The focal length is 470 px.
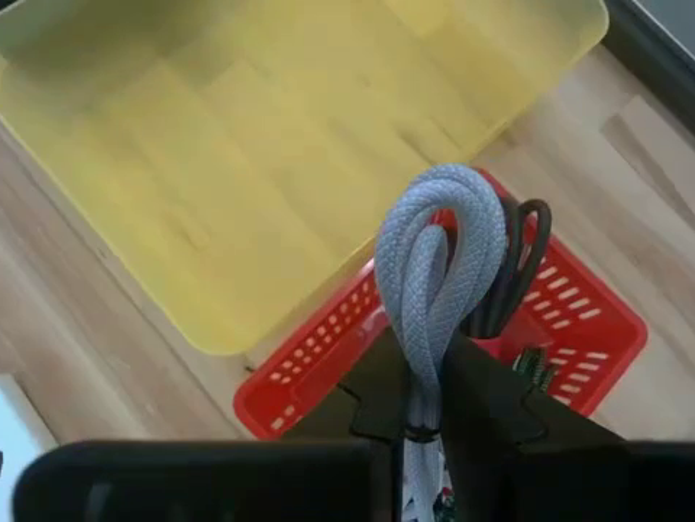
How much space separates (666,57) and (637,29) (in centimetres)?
2.5

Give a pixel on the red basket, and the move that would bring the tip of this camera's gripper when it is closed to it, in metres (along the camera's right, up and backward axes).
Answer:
(569,311), offset (0.096, -0.006, -0.123)

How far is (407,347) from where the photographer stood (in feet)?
0.288

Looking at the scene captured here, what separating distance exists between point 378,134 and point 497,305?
13.2cm

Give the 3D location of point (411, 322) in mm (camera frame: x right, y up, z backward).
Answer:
(12, -11, -87)

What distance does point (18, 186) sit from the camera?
0.882 ft

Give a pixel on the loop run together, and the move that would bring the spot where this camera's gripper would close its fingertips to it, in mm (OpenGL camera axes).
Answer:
[420,364], offset (-3, -1, 20)

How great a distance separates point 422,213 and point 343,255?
0.580ft

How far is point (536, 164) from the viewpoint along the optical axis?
0.922 feet

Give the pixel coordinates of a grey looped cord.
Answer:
[442, 253]

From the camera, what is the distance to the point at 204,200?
270mm

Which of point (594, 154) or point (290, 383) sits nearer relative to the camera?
point (290, 383)

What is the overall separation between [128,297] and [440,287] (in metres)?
0.215

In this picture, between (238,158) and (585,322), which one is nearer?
(585,322)

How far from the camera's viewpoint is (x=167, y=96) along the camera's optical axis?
28.3cm

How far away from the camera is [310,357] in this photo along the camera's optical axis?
22.9 centimetres

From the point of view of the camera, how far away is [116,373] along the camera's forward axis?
0.816 feet

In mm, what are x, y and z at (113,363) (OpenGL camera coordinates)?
(-121, -53, -250)

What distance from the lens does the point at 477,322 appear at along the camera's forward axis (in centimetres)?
20.4

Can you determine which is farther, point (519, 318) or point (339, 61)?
point (339, 61)
